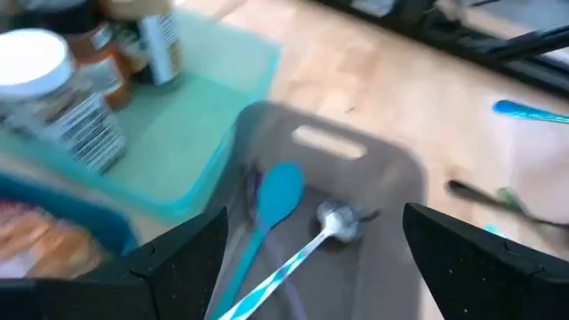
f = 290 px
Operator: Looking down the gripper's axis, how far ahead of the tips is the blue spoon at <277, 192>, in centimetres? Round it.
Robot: About 13cm
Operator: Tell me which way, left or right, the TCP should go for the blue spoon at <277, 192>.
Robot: Left
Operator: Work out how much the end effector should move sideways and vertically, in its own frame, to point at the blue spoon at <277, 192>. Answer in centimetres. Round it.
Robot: Left by 2cm and down by 5cm
